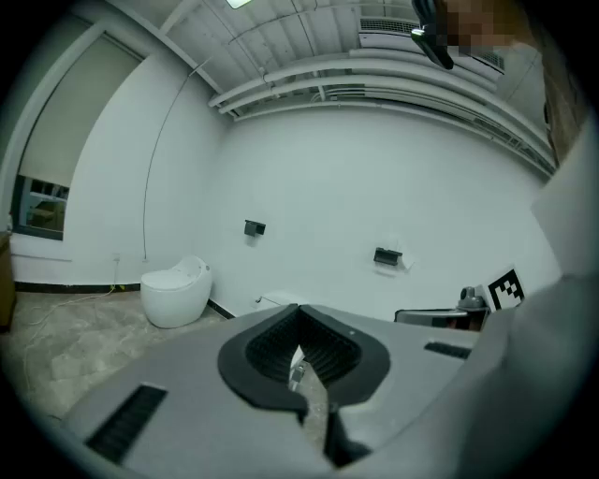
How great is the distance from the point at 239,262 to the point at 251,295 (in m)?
0.362

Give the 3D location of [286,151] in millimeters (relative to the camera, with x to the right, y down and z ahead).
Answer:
(-116, -936, 1413)

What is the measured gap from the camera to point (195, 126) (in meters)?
1.368

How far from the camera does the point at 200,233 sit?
171.4 cm

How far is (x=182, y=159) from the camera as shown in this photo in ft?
4.541

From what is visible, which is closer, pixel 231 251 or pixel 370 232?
pixel 370 232

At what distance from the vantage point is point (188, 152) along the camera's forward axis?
4.670ft

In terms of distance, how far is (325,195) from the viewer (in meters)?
1.193

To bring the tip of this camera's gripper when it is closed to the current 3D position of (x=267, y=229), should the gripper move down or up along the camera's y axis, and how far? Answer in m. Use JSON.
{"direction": "up", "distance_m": 0.117}

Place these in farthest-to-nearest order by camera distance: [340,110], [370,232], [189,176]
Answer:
[189,176]
[340,110]
[370,232]

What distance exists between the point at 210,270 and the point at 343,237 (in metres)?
1.271

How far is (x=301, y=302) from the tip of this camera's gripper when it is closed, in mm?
846

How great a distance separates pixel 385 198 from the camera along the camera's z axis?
1.018m

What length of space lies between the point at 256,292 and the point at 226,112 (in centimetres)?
264.8

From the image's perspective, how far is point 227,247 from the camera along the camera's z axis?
1496 mm

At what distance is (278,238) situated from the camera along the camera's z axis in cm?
128.9

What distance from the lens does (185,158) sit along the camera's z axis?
1414 mm

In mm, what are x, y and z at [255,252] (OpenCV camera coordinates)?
(-419, 157, 1359)

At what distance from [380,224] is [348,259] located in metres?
0.376

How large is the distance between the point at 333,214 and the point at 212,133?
2114mm

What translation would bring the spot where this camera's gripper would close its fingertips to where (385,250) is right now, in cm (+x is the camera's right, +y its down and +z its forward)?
(60.9, 4.6, 79.1)

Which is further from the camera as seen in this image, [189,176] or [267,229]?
[189,176]

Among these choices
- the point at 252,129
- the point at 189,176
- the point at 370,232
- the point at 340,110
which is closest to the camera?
the point at 370,232

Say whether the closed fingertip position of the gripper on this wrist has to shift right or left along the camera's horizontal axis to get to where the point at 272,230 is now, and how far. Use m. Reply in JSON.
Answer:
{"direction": "left", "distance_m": 0.241}

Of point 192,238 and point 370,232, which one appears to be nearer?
point 370,232

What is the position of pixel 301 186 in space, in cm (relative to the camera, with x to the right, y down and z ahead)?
(4.1, -46.6, 128.3)

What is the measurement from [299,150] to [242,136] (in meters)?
1.066
